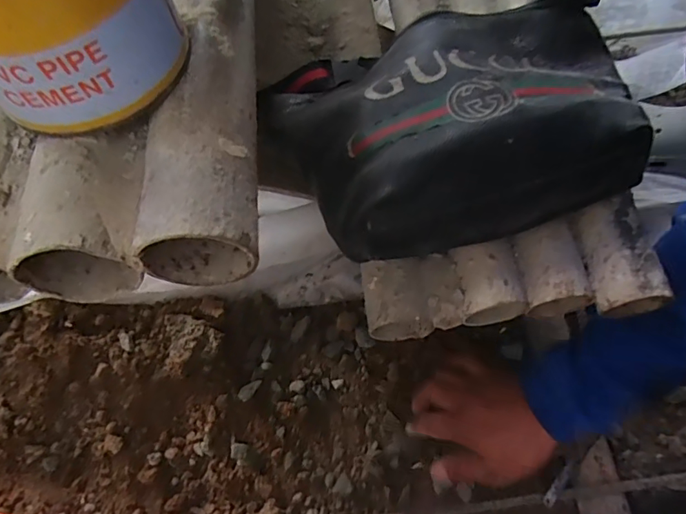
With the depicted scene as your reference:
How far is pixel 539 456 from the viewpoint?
0.438m

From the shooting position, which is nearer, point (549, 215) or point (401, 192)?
point (401, 192)

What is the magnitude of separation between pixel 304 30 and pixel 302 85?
116 millimetres

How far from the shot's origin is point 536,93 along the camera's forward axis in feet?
0.978

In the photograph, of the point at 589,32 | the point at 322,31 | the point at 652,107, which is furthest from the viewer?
the point at 652,107

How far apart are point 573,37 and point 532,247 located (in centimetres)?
16.0

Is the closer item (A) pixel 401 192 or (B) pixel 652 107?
(A) pixel 401 192

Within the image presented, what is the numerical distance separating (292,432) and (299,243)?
0.735 ft

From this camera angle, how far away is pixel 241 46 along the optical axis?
227mm

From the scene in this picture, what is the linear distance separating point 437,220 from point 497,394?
24.8 cm

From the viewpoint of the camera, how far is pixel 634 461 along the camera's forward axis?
1.705 feet

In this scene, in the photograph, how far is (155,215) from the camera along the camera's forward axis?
0.178 m

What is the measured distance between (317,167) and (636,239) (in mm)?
228

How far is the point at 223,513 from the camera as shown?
580 mm

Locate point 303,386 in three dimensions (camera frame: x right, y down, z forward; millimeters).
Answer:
(-46, 153, 577)

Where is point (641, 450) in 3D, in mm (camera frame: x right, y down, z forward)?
(325, 210, 525)

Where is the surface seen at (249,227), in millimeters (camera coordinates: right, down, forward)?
(-36, -11, 189)

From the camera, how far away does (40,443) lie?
23.58 inches

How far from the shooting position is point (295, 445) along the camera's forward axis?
22.71 inches

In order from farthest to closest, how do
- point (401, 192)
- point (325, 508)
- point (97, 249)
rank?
point (325, 508) → point (401, 192) → point (97, 249)

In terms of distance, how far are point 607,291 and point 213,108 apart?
0.284 meters

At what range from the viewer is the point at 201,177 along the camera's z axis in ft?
0.606

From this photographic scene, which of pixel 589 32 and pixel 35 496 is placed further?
pixel 35 496
